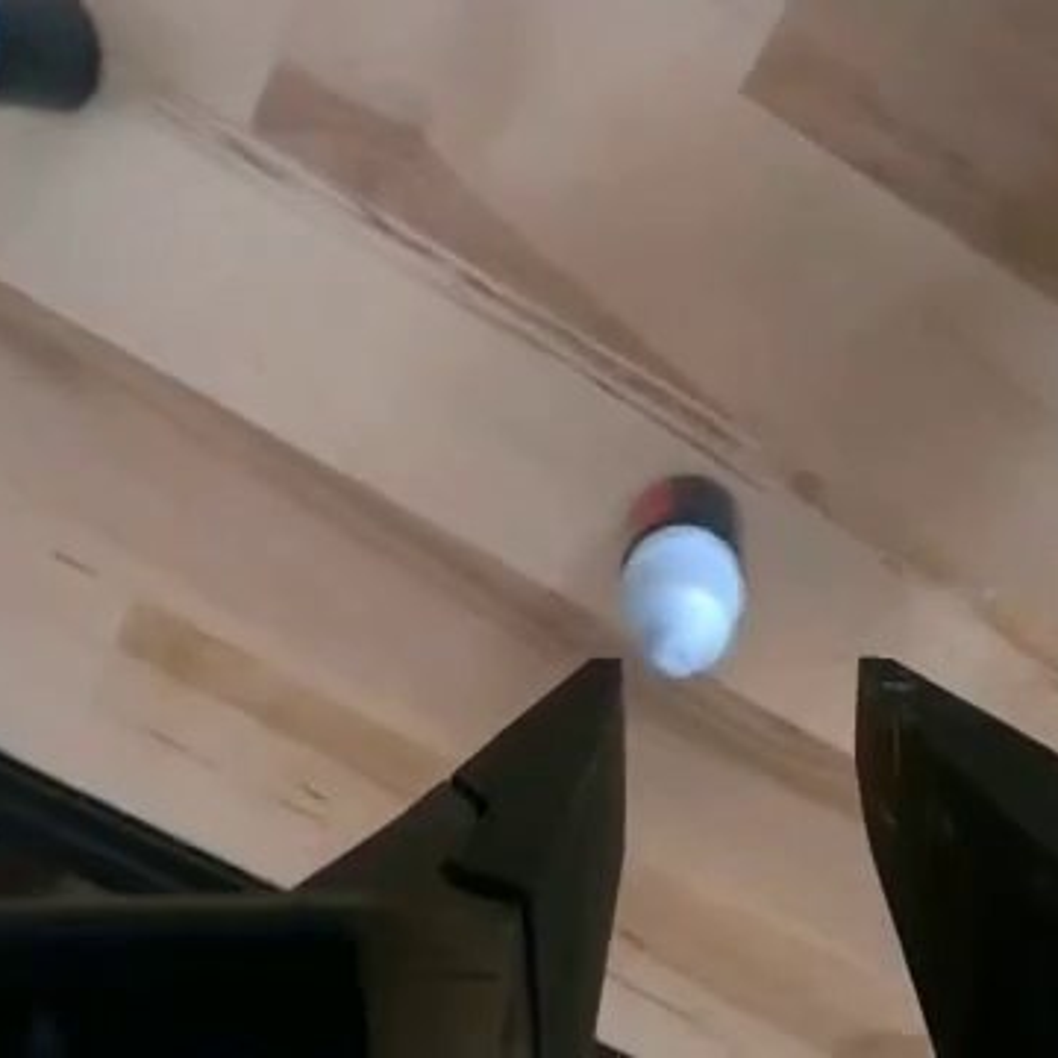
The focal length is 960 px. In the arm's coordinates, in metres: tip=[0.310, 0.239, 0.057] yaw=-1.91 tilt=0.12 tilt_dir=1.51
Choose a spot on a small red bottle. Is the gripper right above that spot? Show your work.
Small red bottle: at (677, 571)
Where the gripper would land: (763, 505)
Offset right in the picture ≈ -0.011 m
Offset up in the picture ≈ 0.002 m
Picture right, in the arm's axes = (cos(yaw), sin(yaw)) = (cos(-1.91), sin(-1.91)) = (-0.333, -0.943)
Picture up, in the arm's axes = (-sin(yaw), cos(yaw)) = (0.943, -0.333)
Move = offset right · picture right + offset up · picture up = -0.011 · (-0.333, -0.943) + 0.002 · (0.943, -0.333) = (0.006, 0.010) m
Goal = tip + move = (0.310, 0.239) + (0.006, 0.010) = (0.316, 0.249) m
Length of the move = √(0.006² + 0.010²) = 0.012 m
Lined up (within 0.02 m)? 0.012 < 0.02, so yes
